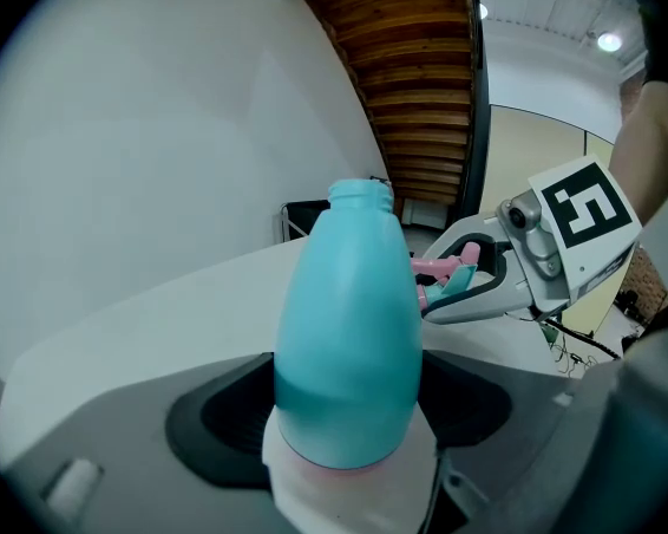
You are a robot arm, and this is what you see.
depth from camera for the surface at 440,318 ~132 millimeters
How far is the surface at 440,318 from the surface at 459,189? ~3240 millimeters
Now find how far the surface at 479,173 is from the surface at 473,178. ~82 millimeters
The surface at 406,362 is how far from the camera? ~59 millimeters
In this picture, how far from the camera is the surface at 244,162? ~925 millimeters
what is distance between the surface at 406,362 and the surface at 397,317 ~19 millimeters
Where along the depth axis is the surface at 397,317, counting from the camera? ~58 millimeters
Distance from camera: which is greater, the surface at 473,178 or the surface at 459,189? the surface at 459,189
